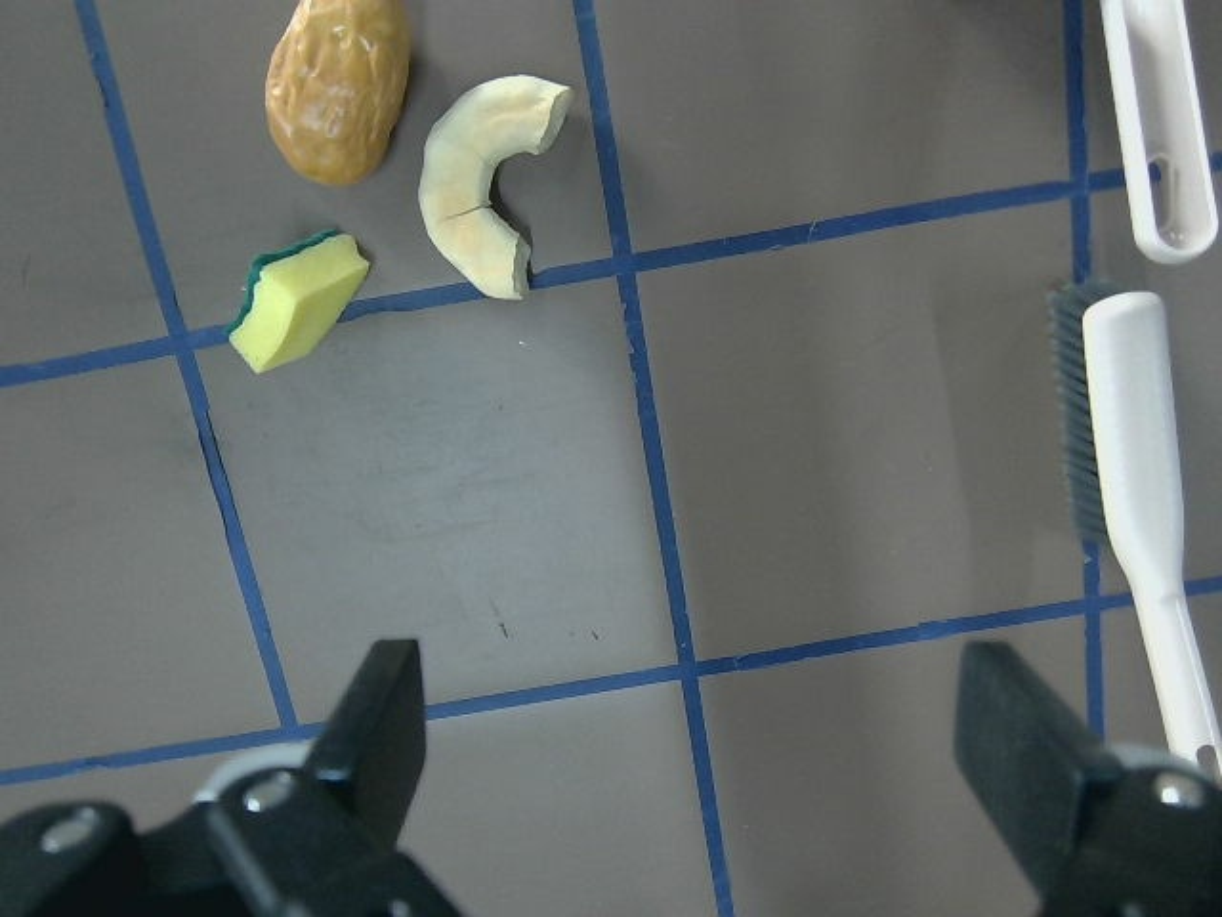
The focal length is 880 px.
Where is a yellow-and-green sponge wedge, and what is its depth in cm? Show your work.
Location: (298, 302)
Edge pixels: (245, 358), (340, 231)
Apparent span = sqrt((340 - 245)**2 + (358 - 231)**2) = 159 px
Real span ~ 7.9 cm
Depth = focal length * real span / apparent span = 880 * 7.9 / 159 = 43.7 cm
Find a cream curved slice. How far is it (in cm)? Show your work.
Location: (482, 201)
Edge pixels: (462, 274), (509, 77)
Apparent span = sqrt((509 - 462)**2 + (274 - 77)**2) = 203 px
Real span ~ 9.5 cm
Depth = focal length * real span / apparent span = 880 * 9.5 / 203 = 41.2 cm
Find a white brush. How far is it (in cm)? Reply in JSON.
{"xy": [1138, 459], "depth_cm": 42.8}
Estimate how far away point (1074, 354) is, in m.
0.47
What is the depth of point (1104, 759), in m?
0.11
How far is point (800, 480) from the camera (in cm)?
48.4
